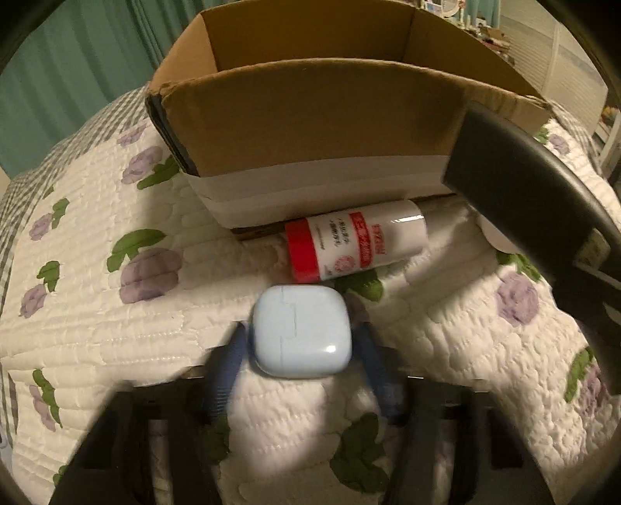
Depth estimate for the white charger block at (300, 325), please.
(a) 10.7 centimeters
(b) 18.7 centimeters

(a) 10.7 centimeters

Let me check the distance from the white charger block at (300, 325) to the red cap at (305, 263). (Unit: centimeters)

2.9 centimeters

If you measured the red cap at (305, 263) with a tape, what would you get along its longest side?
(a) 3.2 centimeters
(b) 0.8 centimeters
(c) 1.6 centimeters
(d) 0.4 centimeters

(a) 3.2 centimeters

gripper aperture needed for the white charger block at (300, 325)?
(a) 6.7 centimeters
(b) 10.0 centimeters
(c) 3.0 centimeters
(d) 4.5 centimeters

(d) 4.5 centimeters

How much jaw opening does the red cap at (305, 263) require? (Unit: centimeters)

1.2 centimeters

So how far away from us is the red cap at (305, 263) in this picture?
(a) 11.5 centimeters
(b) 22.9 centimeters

(a) 11.5 centimeters

